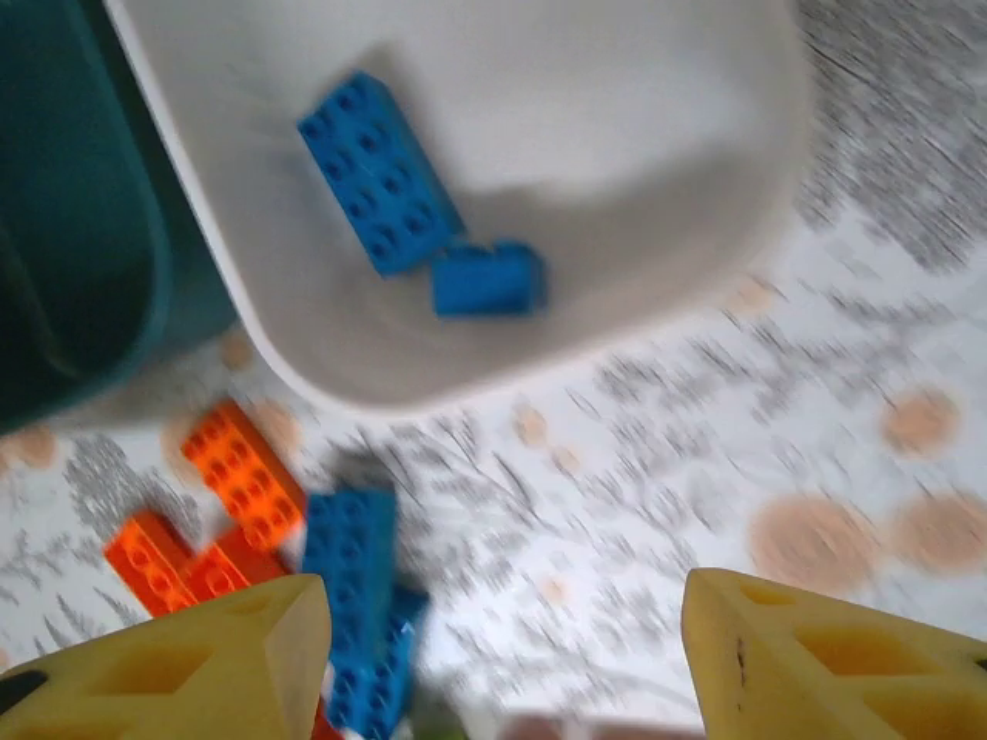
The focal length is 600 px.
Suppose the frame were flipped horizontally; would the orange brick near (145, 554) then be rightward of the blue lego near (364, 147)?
Yes.

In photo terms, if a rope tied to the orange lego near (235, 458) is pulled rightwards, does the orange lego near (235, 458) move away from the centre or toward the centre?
Toward the centre.

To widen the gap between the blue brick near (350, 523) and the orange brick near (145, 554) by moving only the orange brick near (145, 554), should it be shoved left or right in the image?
Left.

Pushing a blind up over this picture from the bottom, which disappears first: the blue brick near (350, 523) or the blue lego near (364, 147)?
The blue brick.

